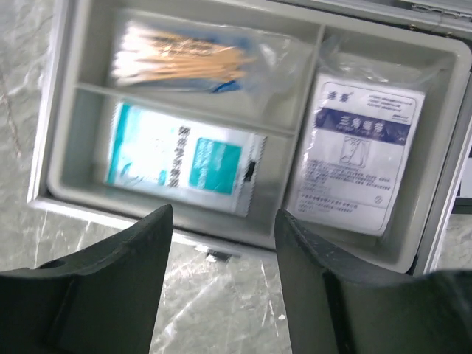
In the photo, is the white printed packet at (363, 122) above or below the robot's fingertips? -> Above.
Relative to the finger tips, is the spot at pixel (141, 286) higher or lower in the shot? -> Lower.
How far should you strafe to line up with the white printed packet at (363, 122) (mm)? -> Right: 84 millimeters.
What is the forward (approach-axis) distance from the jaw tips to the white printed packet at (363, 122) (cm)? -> Roughly 6.0 centimeters.
